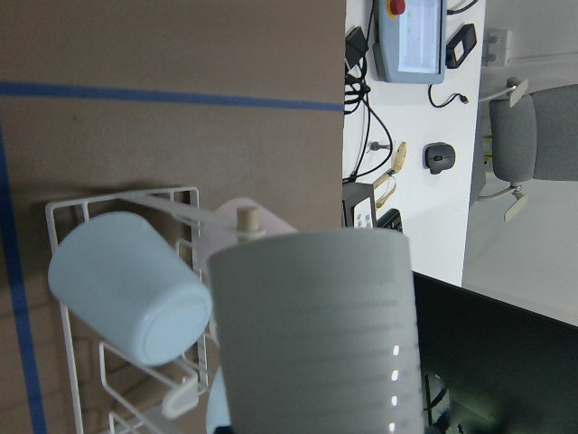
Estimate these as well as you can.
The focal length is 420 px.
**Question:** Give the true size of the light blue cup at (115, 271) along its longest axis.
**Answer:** ~10.3 cm

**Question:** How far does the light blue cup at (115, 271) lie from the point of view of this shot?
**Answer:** ~24.1 cm

